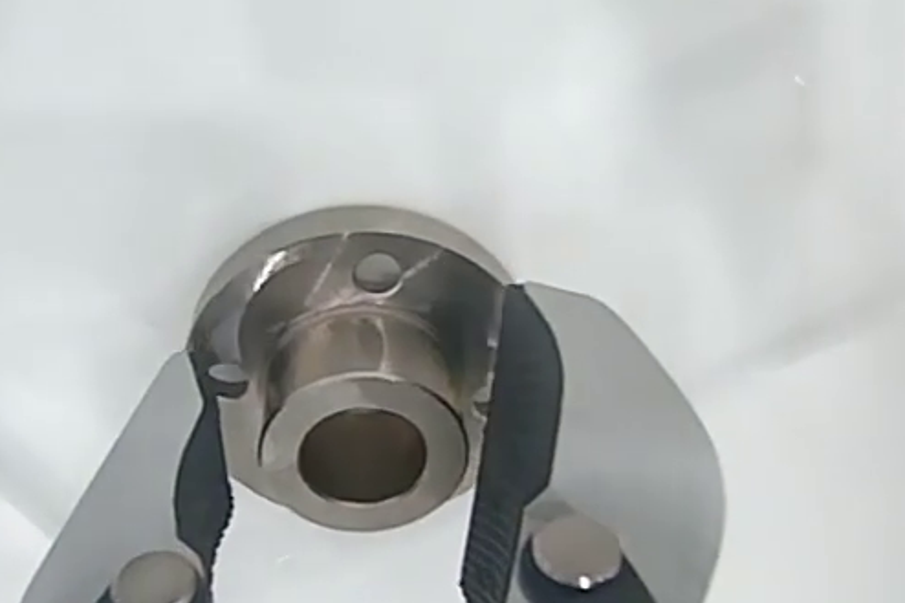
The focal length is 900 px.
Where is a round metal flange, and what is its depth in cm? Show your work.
Location: (345, 338)
Edge pixels: (312, 520), (366, 208)
Apparent size = √((366 − 312)² + (520 − 208)²) = 317 px
Actual size ≈ 4.7 cm
Distance = focal length × actual size / apparent size = 900 × 4.7 / 317 = 13.3 cm
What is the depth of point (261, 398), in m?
0.14
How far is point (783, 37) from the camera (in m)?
0.13
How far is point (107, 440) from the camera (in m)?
0.16
